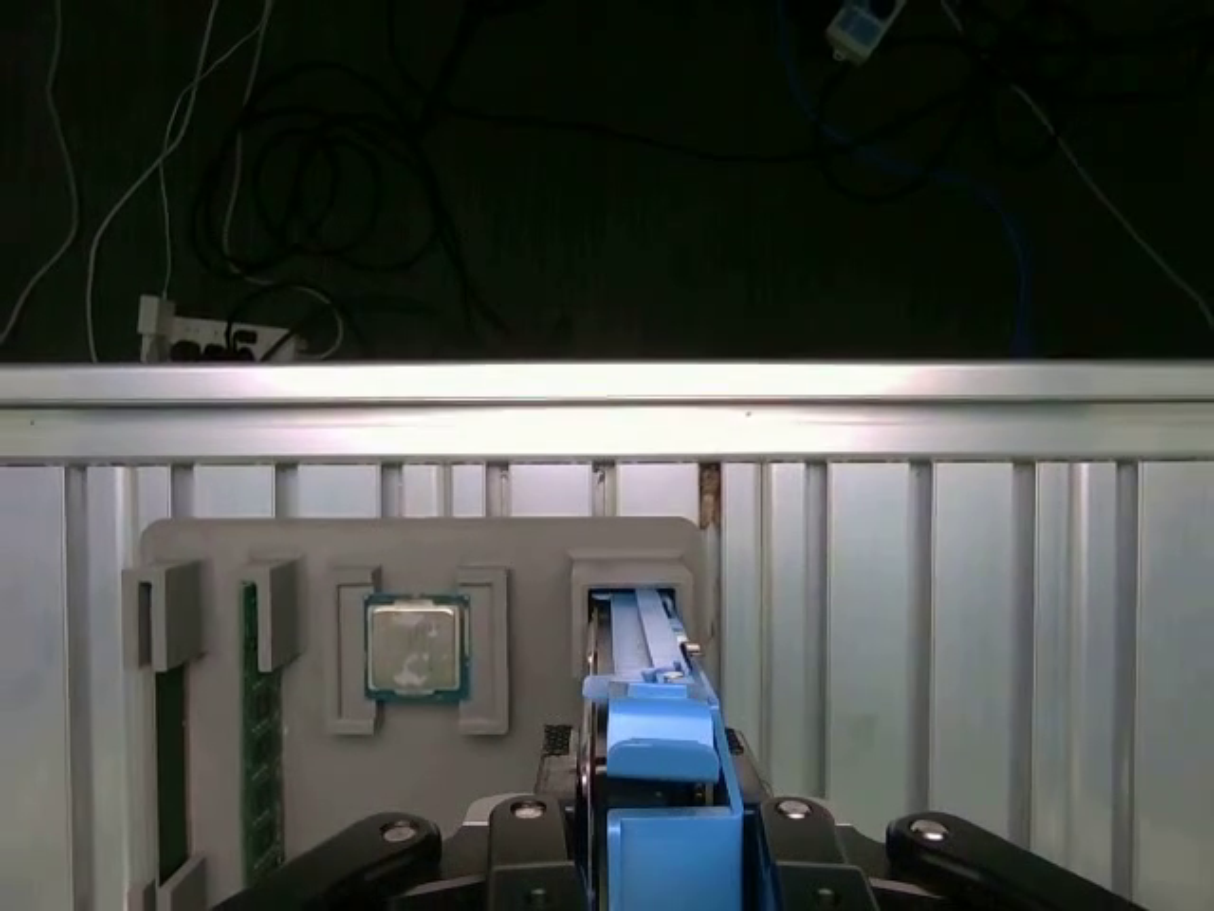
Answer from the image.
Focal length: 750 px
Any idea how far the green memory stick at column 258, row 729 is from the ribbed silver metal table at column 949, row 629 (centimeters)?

25.4 cm

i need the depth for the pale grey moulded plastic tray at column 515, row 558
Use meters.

0.273 m

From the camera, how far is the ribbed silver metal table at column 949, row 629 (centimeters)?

28.5 cm

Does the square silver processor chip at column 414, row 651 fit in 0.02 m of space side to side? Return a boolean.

False

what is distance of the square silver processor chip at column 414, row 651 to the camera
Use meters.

0.262 m

